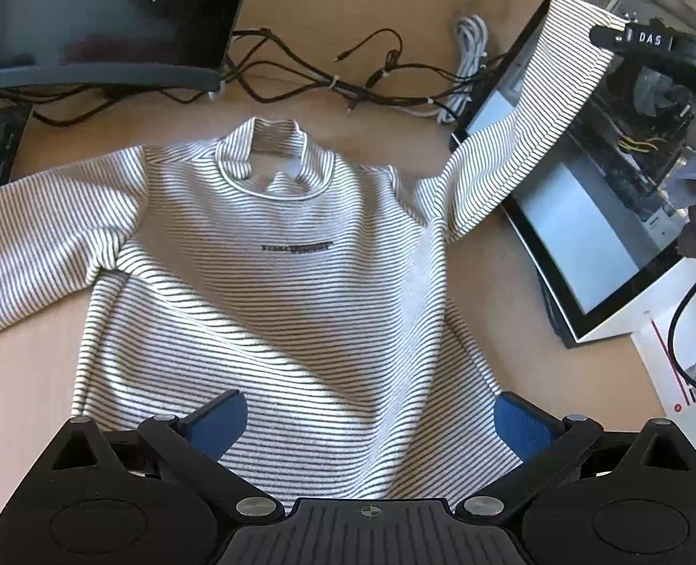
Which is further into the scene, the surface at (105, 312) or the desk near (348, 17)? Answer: In terms of distance to the camera, between the surface at (105, 312) and the desk near (348, 17) the larger belongs to the desk near (348, 17).
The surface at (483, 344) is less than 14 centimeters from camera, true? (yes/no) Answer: no
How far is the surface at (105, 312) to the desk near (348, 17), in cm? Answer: A straight line from the surface at (105, 312) to the desk near (348, 17) would be 42.0 centimeters long.
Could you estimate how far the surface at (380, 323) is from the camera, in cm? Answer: Seen from the camera, the surface at (380, 323) lies at a depth of 27.7 centimeters.
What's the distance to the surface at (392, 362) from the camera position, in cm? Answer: The surface at (392, 362) lies at roughly 25.7 centimeters from the camera.
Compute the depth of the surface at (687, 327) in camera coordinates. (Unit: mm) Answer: In this image, the depth of the surface at (687, 327) is roughly 366 millimeters.
